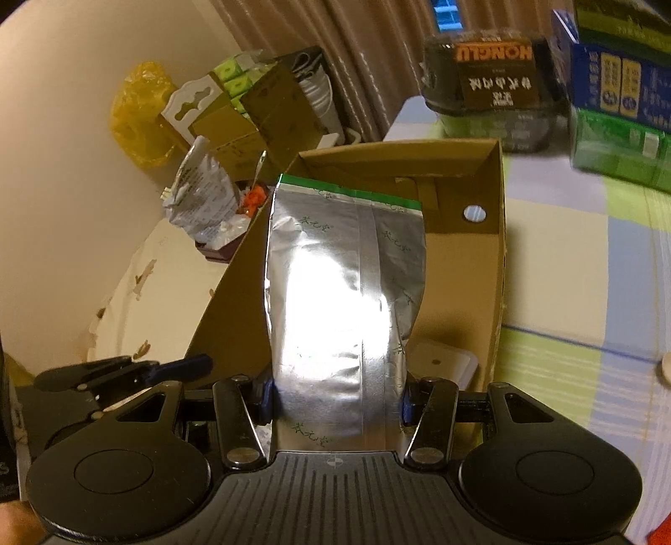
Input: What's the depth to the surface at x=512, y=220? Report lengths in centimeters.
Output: ~32.4 cm
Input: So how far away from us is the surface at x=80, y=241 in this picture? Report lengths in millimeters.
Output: ~1032 mm
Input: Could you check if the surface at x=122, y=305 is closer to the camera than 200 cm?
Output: yes
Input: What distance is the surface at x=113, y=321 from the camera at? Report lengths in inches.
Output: ~43.4 in
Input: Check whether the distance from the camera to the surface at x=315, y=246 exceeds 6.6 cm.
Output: yes
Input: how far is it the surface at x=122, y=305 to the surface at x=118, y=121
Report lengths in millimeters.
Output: ~792 mm
